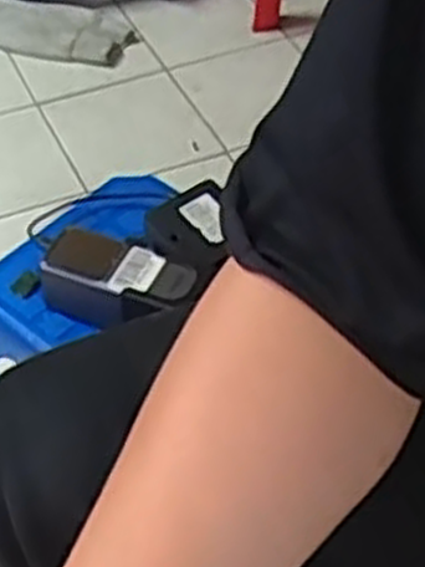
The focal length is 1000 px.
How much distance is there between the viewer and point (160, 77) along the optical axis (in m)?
1.479

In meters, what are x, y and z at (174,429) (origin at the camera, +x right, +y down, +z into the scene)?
(-0.014, 0.053, 0.364)

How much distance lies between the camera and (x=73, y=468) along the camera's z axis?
0.414 m

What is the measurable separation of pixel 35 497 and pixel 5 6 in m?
1.277

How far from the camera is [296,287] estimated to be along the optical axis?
1.219 ft

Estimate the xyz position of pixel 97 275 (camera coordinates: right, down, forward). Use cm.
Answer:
(-8.9, -0.6, 76.9)

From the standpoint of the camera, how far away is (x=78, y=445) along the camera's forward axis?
1.372 ft

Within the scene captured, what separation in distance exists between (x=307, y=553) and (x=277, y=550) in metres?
0.014

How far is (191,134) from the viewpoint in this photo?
1.379 meters

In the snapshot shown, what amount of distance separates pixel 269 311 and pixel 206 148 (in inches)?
39.94

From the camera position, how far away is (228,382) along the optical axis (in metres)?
0.365

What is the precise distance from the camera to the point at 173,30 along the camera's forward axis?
158.3 centimetres

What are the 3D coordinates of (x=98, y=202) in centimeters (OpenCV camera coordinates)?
(-10.3, -7.4, 89.7)

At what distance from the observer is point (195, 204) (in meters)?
0.836

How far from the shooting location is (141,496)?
0.357 metres

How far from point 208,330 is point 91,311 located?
413 mm
